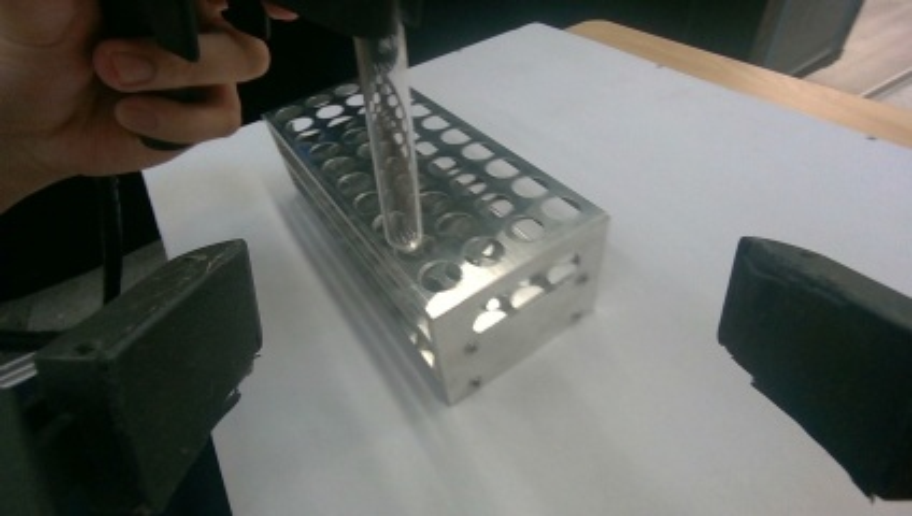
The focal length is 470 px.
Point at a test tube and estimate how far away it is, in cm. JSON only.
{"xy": [381, 50], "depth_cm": 13.0}
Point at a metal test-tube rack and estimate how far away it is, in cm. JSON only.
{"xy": [480, 295], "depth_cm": 20.1}
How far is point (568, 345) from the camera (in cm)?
25.9
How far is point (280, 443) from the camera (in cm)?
23.6
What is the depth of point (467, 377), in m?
0.23
